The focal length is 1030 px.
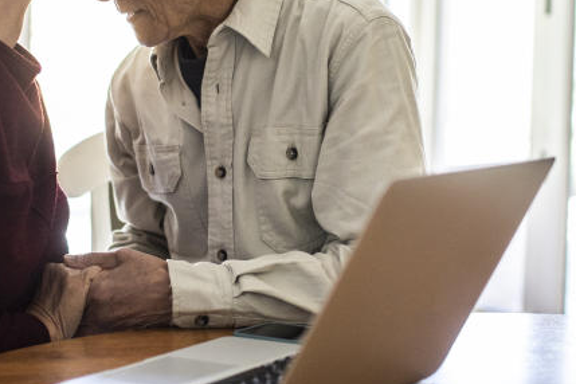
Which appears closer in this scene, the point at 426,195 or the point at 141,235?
the point at 426,195

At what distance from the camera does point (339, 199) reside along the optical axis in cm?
150

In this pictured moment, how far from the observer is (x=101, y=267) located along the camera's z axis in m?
1.33

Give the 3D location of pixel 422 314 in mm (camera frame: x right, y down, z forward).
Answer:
(117, 107, 906)

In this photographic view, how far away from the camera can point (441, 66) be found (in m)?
5.11

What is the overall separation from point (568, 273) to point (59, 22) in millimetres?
2916

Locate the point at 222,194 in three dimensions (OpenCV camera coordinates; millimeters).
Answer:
(-105, 3, 1631)

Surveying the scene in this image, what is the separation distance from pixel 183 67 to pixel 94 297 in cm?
55

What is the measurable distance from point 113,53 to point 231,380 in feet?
15.8

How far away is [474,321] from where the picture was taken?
133 centimetres

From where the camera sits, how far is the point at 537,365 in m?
1.10

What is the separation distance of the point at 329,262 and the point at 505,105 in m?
3.41

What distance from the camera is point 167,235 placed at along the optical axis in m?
1.79

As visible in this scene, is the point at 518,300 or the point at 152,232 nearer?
the point at 152,232

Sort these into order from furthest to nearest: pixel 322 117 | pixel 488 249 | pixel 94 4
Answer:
pixel 94 4
pixel 322 117
pixel 488 249

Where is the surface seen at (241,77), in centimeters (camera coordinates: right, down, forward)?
(-8, -18, 163)

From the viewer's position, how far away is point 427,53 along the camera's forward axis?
5.14 m

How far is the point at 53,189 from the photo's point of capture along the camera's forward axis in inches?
54.2

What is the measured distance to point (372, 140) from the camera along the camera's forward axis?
4.84 ft

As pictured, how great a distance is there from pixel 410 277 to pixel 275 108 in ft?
2.56

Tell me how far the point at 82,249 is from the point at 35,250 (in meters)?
4.25

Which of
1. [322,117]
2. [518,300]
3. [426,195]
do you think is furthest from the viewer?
[518,300]

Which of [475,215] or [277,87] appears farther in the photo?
[277,87]
